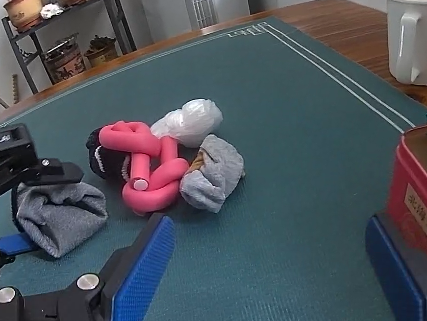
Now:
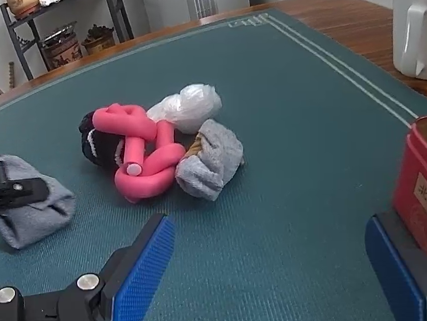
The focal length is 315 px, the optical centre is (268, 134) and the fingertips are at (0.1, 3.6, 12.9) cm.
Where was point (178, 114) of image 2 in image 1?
[181, 129]
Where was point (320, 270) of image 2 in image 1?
[317, 276]
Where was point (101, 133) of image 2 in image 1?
[108, 150]
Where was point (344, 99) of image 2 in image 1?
[340, 109]
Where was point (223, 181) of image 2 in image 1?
[224, 194]
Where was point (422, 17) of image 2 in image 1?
[415, 25]
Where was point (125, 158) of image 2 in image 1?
[131, 174]
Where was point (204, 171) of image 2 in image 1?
[207, 185]
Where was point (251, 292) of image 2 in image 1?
[253, 297]
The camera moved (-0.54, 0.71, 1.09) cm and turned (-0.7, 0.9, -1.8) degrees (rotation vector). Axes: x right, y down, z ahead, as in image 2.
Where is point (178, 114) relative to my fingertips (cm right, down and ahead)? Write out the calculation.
In image 1: (181, 129)
Lens distortion: small
Without the rotation = (181, 129) rotated by (0.7, -0.9, 1.8) degrees = (176, 122)
Parallax in y = 122 - 114 = 8 px, too small to triangulate
Depth ≈ 26.8 cm
Right of the camera ≈ -8.0 cm
Down from the camera ≈ -1.8 cm
From the fingertips = (right, down, depth) - fingertips = (-8.0, -1.8, 26.8) - (0.1, 3.6, 12.9) = (-8.1, -5.4, 13.9) cm
Between the fingers? no
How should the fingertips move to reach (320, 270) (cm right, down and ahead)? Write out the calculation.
In image 1: (317, 276)
Lens distortion: large, but it has little effect on this depth
Without the rotation = (317, 276) rotated by (0.7, -0.9, 1.8) degrees = (307, 272)
Parallax in x = 307 - 320 = -13 px
Pixels from centre = 307 - 268 = 39 px
Depth = (focal length × move right - pixels from centre × move ahead) / parallax = (315 × (-0.54) - 39 × 1.09) / (-13) = (-170.1 - 42.51) / (-13) = -212.61 / (-13) = 16.4 cm
Right of the camera ≈ 2.9 cm
Down from the camera ≈ 7.6 cm
From the fingertips = (right, down, depth) - fingertips = (2.9, 7.6, 16.4) - (0.1, 3.6, 12.9) = (2.8, 4.0, 3.5) cm
Between the fingers? no
